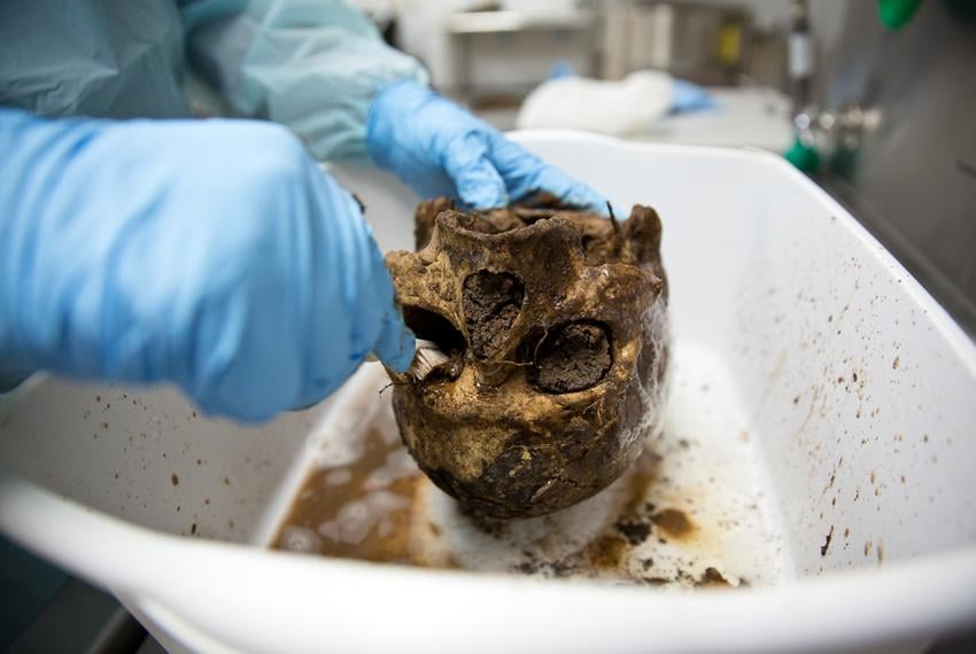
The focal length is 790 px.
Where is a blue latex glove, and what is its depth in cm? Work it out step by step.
Location: (458, 153)
Edges: (369, 116), (605, 212)
Span in pixels = sqrt((605 - 369)**2 + (212 - 116)**2) = 255 px
True span ~ 15.8 cm
Distance = focal length * true span / span in pixels = 790 * 15.8 / 255 = 48.9 cm
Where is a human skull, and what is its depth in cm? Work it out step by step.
Location: (532, 352)
Edges: (511, 515), (548, 210)
Span in pixels = sqrt((548 - 511)**2 + (515 - 210)**2) = 307 px
True span ~ 13.3 cm
Distance = focal length * true span / span in pixels = 790 * 13.3 / 307 = 34.2 cm
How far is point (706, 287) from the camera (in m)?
0.56
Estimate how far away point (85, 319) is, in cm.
22.9
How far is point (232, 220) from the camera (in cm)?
23.1
